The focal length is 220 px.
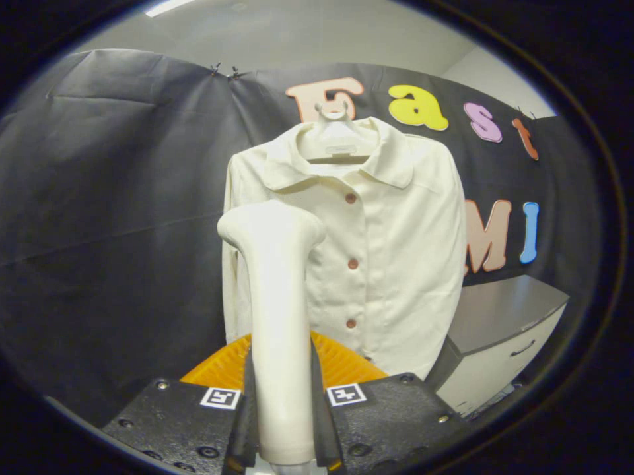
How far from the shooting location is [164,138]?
1.289 ft

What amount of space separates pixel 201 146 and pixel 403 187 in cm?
53.5

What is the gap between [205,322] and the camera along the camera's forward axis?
44.1cm

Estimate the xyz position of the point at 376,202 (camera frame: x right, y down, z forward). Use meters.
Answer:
(0.084, -0.055, 0.293)

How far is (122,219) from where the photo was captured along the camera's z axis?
1.022 ft

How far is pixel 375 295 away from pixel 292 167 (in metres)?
0.242

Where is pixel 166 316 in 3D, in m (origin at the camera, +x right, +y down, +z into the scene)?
(-0.335, 0.206, 0.372)

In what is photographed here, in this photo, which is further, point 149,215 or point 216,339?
point 216,339

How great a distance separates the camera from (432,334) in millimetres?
275

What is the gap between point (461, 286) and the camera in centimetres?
28.8

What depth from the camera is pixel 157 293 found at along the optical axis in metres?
0.365

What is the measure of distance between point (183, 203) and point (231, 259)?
249 mm

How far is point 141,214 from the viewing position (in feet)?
1.157

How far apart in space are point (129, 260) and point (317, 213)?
39.5 centimetres

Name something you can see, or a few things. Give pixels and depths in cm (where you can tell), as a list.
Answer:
- cream button-front shirt (379,250): 29.3 cm
- cream-white plastic garment steamer (275,316)

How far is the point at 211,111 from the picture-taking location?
52.5 centimetres

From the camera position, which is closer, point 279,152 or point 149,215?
point 279,152

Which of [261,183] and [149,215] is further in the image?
[149,215]
